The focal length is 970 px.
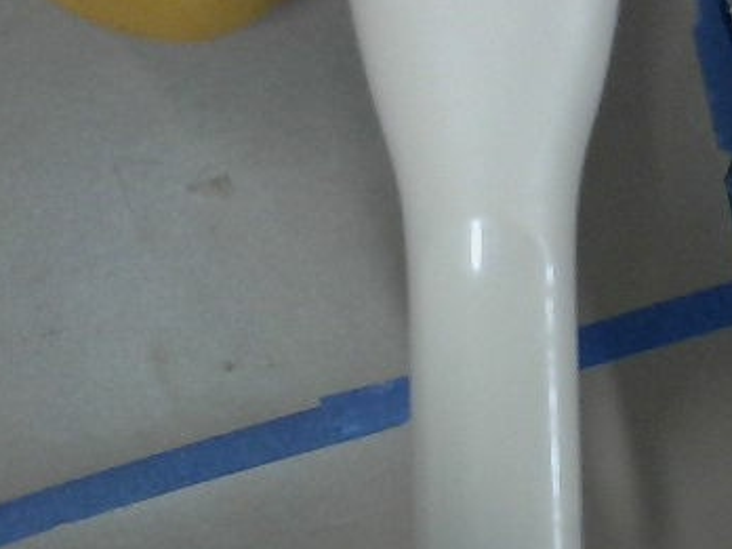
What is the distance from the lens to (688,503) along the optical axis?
0.715 feet

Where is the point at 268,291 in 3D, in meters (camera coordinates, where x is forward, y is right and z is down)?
(0.212, -0.021, 0.004)

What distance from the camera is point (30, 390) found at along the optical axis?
220 millimetres

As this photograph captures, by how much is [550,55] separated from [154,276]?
11.5cm

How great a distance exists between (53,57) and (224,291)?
5.8 centimetres

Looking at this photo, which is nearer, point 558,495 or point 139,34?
point 558,495

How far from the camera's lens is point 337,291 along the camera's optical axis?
0.211m

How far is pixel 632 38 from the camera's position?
0.642 ft

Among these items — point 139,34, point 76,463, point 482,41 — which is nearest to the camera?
point 482,41

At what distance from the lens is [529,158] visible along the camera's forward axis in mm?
125

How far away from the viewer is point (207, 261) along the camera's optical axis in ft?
0.692

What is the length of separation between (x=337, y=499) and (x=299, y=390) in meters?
0.028

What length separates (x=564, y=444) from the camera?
0.127 metres

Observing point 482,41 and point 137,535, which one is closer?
point 482,41

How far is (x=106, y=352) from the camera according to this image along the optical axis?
0.711 feet

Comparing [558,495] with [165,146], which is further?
[165,146]

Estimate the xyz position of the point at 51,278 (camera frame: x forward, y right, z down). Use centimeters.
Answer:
(21.4, -6.7, 0.1)

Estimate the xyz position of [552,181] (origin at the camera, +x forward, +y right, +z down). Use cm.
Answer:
(12.7, 2.4, -1.2)

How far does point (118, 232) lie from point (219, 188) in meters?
0.024

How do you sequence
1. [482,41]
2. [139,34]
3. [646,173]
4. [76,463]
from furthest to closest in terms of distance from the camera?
[76,463], [646,173], [139,34], [482,41]

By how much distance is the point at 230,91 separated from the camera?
203mm

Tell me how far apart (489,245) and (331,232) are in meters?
0.086

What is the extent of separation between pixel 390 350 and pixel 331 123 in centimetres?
5.0
